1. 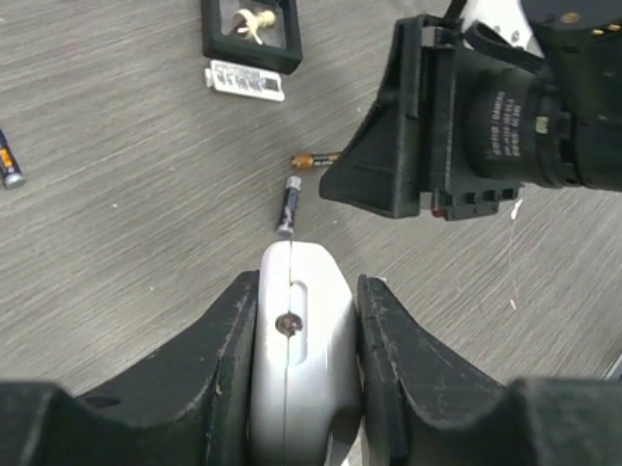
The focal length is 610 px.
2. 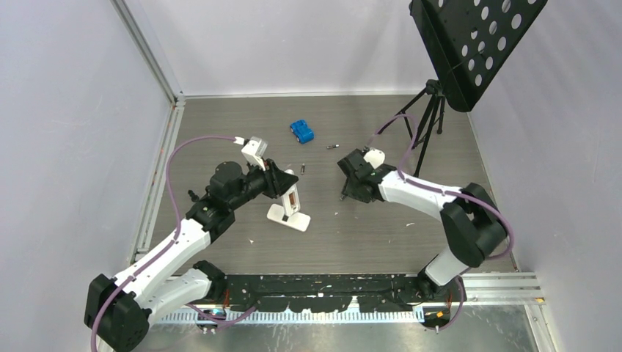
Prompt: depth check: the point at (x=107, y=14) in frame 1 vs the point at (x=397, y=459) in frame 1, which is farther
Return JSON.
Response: {"value": "point at (x=107, y=14) in frame 1"}

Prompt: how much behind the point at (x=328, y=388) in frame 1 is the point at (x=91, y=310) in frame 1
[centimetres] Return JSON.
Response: {"value_cm": 22.0}

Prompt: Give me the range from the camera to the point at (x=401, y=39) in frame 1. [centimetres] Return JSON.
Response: {"value_cm": 29.7}

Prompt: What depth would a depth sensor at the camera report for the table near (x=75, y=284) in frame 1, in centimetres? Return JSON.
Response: {"value_cm": 32.8}

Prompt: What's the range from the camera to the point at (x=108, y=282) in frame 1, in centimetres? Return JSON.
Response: {"value_cm": 33.6}

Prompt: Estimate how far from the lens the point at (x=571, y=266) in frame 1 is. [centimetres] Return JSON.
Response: {"value_cm": 52.8}

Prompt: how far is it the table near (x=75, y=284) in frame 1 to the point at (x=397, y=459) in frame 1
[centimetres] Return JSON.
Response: {"value_cm": 28.6}

